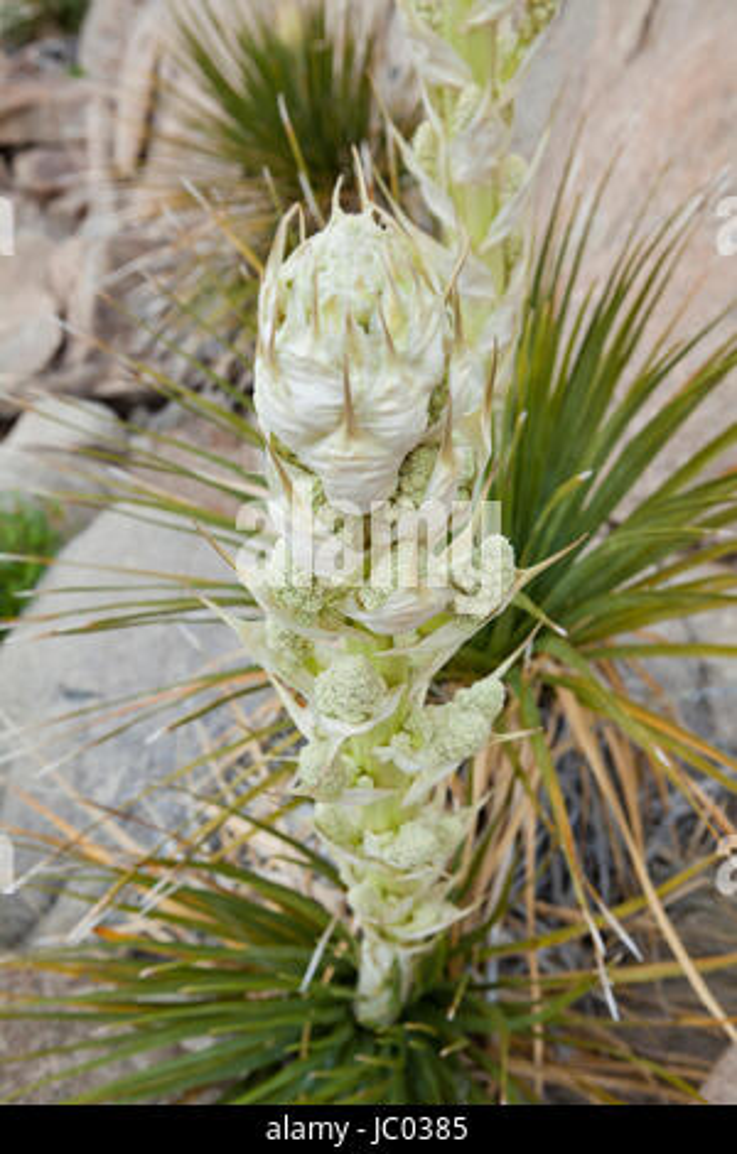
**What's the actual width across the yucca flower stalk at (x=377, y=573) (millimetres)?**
Around 186 millimetres, I'd say.

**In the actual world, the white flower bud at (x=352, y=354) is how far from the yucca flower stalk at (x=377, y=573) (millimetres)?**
My estimate is 171 millimetres.

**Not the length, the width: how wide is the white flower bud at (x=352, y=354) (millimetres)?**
Just about 120 millimetres.

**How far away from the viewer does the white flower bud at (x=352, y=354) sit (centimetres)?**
The camera is 81 centimetres from the white flower bud at (x=352, y=354).

